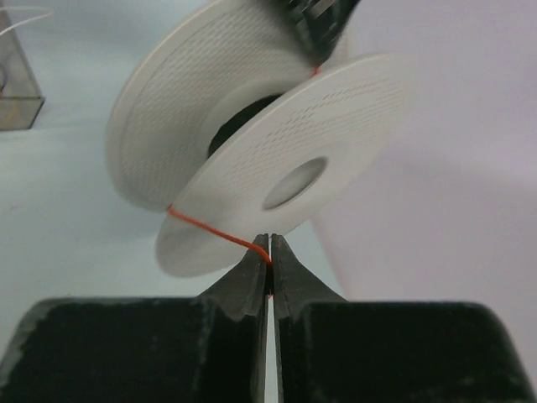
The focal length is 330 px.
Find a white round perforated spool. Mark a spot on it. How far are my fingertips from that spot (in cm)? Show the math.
Where the fingertips would meet: pixel (269, 240), depth ≈ 14.9 cm
White round perforated spool: pixel (232, 54), depth ≈ 17.6 cm
Ahead = object depth − fingertip depth = 17.6 − 14.9 = 2.7 cm
Right of the fingertips ≈ -2.1 cm
Down from the fingertips ≈ -9.7 cm
Distance = √(ahead² + right² + down²) = √(2.7² + (-2.1)² + (-9.7)²) = 10.3 cm
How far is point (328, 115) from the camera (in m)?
0.17
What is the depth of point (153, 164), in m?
0.21
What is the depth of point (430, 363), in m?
0.03
